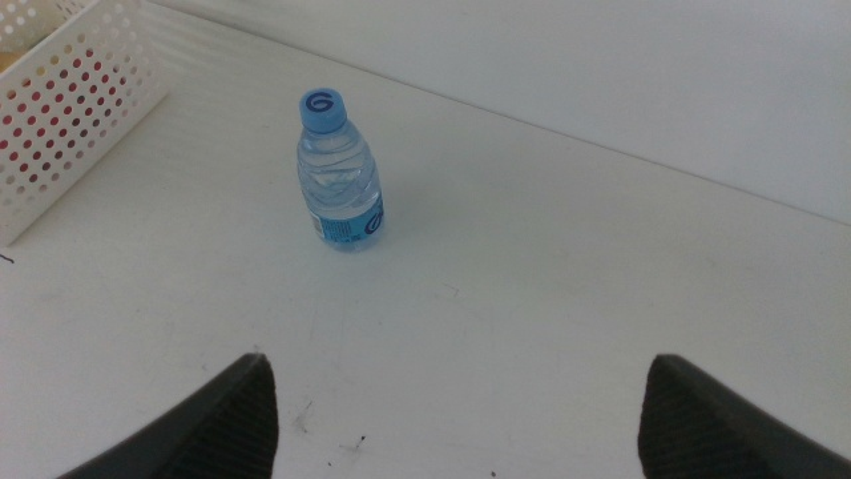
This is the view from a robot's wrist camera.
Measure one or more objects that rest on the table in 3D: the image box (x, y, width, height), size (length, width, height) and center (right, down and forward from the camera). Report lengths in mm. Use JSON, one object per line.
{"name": "blue plastic water bottle", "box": [298, 88, 86, 162], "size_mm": [62, 29, 173], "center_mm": [-68, -43, 489]}

